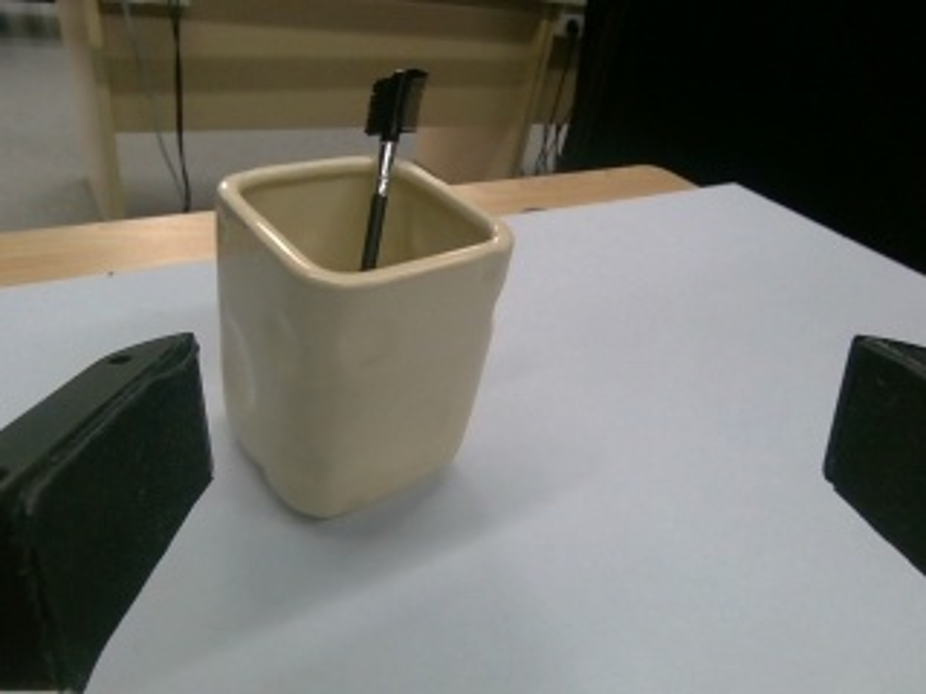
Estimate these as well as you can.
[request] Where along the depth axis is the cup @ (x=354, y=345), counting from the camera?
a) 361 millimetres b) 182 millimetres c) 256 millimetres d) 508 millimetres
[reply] b
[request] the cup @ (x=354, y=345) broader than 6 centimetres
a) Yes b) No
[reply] a
